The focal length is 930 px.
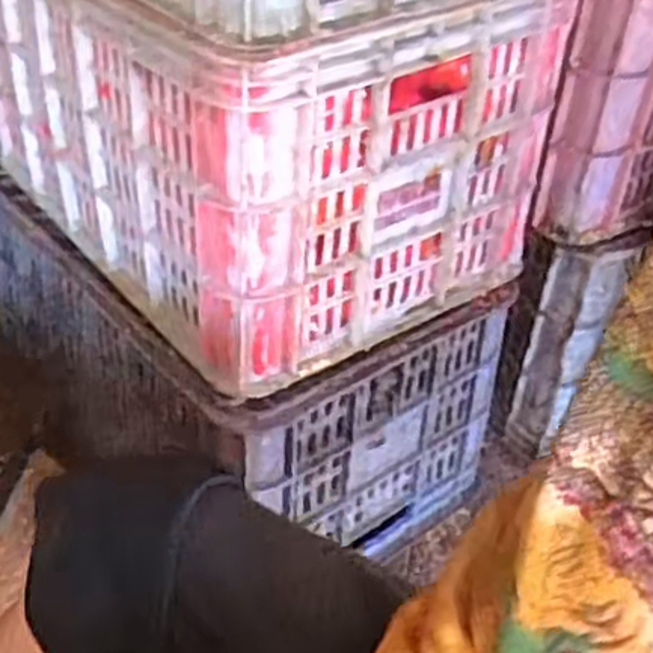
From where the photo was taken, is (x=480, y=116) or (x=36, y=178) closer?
(x=480, y=116)

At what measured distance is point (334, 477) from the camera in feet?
2.637

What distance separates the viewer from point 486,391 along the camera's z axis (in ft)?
2.978

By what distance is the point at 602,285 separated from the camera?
90.7 cm

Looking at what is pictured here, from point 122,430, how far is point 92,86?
1.002ft

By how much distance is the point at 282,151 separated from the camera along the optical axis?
0.599m

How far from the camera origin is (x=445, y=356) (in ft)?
2.729

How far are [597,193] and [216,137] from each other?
1.357ft

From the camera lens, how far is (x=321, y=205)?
64.3 cm

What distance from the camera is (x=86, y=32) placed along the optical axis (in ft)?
2.042

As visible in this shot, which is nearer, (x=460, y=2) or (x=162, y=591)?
(x=162, y=591)

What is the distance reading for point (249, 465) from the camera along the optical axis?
2.399 ft

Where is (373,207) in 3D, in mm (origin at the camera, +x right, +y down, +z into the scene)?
(34, -87, 681)

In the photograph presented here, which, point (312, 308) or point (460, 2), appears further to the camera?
point (312, 308)

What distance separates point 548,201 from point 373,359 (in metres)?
0.235

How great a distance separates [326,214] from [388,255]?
89 millimetres

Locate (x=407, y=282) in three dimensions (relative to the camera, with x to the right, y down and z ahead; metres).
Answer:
(0.065, -0.036, 0.760)

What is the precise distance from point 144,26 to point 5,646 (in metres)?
0.384

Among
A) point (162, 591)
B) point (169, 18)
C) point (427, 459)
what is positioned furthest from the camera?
point (427, 459)

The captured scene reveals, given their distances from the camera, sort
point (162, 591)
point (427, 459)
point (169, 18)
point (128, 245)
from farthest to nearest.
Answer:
1. point (427, 459)
2. point (128, 245)
3. point (169, 18)
4. point (162, 591)

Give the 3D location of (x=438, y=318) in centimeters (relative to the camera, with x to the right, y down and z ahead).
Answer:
(9.3, -0.7, 79.5)

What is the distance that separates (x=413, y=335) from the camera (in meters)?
0.778

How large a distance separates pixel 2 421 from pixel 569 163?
0.601 metres
